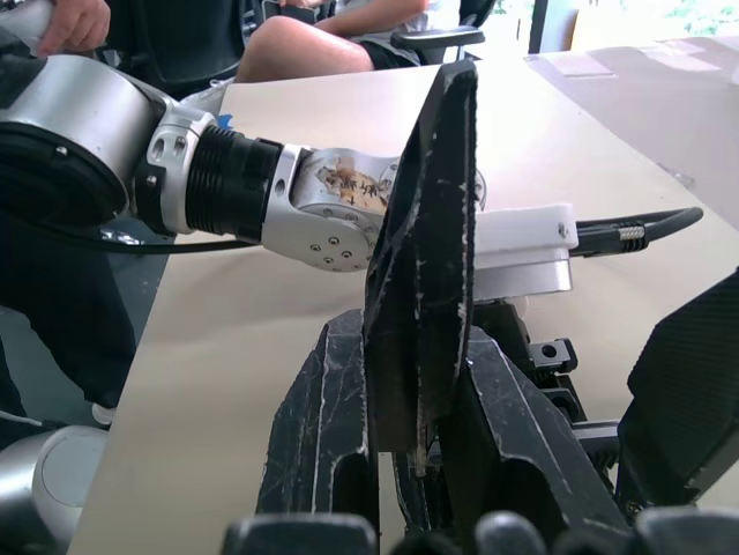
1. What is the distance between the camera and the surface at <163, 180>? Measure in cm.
22.3 cm.
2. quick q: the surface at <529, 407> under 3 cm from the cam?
No.
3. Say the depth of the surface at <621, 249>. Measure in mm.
149 mm.
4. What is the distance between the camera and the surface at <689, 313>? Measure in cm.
10.1 cm.
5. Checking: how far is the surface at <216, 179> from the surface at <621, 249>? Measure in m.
0.184 m.
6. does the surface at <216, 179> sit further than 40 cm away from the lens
No.
